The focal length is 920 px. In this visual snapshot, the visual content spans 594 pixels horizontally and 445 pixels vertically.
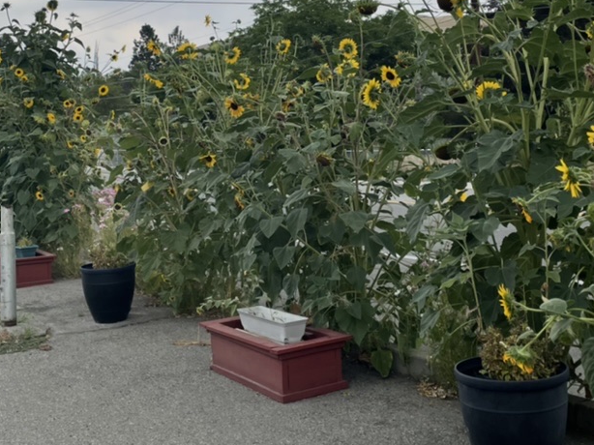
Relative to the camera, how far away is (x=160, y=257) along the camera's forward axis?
6.70 m

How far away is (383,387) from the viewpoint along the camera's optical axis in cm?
505

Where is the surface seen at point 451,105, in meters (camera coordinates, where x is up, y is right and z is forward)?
(0.50, 0.66, 3.87)

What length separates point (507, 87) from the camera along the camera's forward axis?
417 cm

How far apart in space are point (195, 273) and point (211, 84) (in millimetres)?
1341

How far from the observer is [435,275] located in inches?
155

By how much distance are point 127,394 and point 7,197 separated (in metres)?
4.97

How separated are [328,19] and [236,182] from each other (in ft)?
139

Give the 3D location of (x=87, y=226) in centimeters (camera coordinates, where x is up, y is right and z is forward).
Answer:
(-4, -215, 945)

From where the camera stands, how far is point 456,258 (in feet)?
12.4

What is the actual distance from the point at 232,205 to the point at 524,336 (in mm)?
3120

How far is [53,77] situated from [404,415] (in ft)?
22.0

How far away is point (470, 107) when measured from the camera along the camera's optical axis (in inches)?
154

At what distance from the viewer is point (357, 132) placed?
474cm

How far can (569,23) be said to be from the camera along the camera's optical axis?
3536 millimetres

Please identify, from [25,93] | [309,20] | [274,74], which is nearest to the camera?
[274,74]

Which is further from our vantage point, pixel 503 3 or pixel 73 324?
pixel 73 324

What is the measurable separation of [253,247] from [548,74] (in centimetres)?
210

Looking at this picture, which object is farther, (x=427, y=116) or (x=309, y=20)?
(x=309, y=20)

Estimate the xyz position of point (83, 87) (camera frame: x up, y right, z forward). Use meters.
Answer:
(1.32, -2.08, 8.86)

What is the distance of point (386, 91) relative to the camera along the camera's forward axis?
16.9ft

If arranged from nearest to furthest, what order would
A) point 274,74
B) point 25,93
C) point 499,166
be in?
1. point 499,166
2. point 274,74
3. point 25,93

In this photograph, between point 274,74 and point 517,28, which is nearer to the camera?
point 517,28
